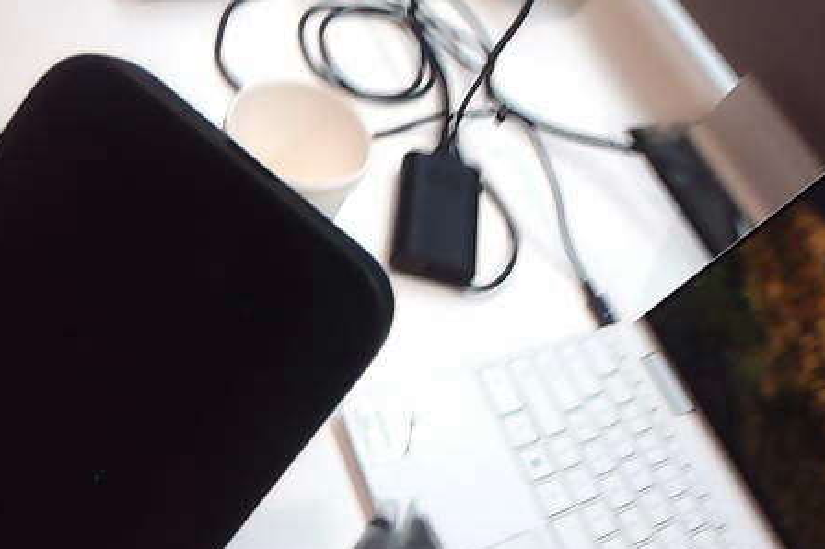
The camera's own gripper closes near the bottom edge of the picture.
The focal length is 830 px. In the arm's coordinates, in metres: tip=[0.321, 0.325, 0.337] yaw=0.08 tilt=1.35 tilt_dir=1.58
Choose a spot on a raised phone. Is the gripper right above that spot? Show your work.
Raised phone: pixel (109, 354)
Where the gripper would land: below the picture
Gap right in the picture ≈ -0.045 m
Gap up in the picture ≈ 0.051 m
Picture right, in the arm's axes = (cos(yaw), sin(yaw)) = (cos(0.08), sin(0.08)) = (0.997, 0.080)
Picture up, in the arm's axes = (-sin(yaw), cos(yaw)) = (-0.080, 0.997)
Move = gap right × picture right + gap up × picture up = -0.045 × (0.997, 0.080) + 0.051 × (-0.080, 0.997) = (-0.049, 0.047) m
New position = tip + move = (0.321, 0.325) + (-0.049, 0.047) = (0.272, 0.372) m
Length of the move = √((-0.049)² + 0.047²) = 0.068 m
Lined up (within 0.02 m)? 0.068 ≥ 0.02, so no
